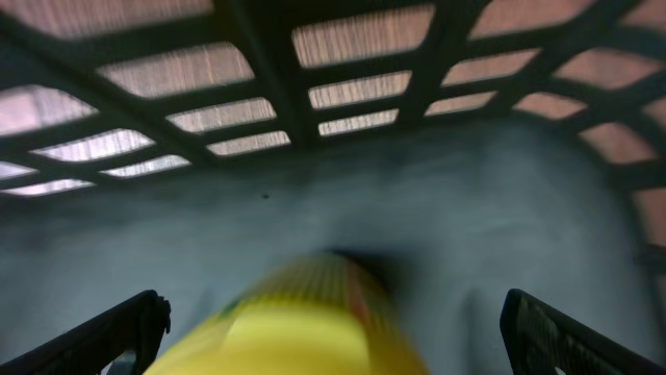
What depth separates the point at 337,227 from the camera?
0.131 meters

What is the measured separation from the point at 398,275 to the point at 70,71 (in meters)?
0.115

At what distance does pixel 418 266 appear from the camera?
130 millimetres

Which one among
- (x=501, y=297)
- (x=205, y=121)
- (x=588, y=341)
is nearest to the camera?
(x=588, y=341)

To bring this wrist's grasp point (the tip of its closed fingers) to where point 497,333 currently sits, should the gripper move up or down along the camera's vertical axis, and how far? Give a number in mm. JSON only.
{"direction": "down", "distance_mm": 22}

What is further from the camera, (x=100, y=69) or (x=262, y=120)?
(x=262, y=120)

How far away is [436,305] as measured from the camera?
0.424 feet

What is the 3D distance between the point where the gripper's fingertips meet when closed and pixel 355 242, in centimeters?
3.9

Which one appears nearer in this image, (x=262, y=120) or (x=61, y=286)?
(x=262, y=120)

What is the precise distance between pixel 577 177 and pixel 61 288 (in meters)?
0.202

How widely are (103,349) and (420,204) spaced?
0.343 ft

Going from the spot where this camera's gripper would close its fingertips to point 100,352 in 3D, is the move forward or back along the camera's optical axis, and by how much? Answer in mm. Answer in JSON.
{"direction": "back", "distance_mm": 25}

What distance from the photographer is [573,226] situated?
121 millimetres

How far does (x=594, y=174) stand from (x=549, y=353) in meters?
0.070

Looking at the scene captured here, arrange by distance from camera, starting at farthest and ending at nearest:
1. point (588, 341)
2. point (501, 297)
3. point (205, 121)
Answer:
1. point (501, 297)
2. point (205, 121)
3. point (588, 341)

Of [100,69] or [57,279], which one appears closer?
[100,69]

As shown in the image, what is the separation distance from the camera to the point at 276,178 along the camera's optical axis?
0.428ft

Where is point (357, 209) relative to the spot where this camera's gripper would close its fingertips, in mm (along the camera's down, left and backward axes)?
(-25, -10, -35)

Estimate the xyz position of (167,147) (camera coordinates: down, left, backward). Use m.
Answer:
(-0.013, 0.052, -0.104)

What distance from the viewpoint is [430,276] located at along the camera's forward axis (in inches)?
5.10

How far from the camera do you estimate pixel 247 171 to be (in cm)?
13.0

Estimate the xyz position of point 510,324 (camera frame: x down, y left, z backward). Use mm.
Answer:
(37, -48, -90)

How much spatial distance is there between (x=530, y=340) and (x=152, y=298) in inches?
3.83

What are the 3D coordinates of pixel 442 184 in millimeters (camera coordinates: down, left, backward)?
(-1, -42, -128)

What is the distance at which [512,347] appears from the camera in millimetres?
89

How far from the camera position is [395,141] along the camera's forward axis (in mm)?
128

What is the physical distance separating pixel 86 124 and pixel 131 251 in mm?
70
